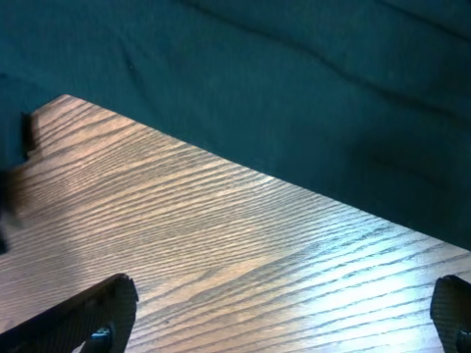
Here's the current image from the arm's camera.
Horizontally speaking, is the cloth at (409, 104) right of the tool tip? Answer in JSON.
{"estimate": true}
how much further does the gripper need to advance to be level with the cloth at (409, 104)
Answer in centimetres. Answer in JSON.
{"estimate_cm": 10}
